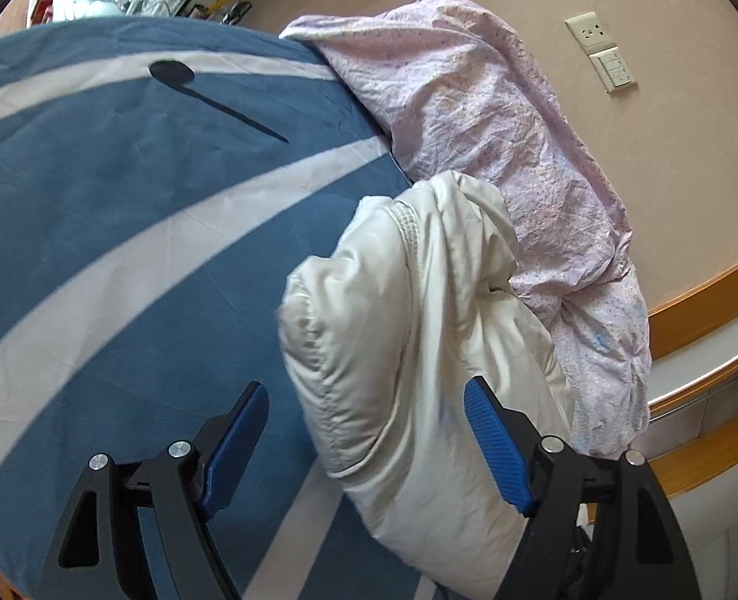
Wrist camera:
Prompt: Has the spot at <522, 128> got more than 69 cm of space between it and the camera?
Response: no

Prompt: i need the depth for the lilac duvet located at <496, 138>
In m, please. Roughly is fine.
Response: 0.37 m

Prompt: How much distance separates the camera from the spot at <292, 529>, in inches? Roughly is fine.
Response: 4 in

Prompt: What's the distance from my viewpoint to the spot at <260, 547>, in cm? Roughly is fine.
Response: 10 cm

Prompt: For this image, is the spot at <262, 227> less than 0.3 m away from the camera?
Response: yes

